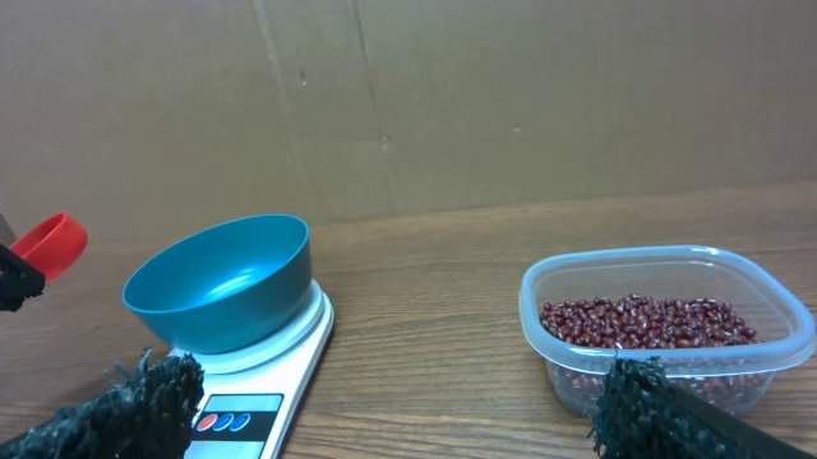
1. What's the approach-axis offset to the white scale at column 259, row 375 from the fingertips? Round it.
About 19 centimeters.
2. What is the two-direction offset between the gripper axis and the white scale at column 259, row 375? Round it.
Left 12 centimeters, down 18 centimeters.
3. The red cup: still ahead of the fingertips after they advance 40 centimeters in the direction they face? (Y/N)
N.
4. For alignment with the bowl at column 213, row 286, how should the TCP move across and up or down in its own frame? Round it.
Left 21 centimeters, down 17 centimeters.
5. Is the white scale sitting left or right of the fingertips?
Left.
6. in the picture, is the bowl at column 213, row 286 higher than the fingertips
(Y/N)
Y.
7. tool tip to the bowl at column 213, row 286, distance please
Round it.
About 41 centimeters.
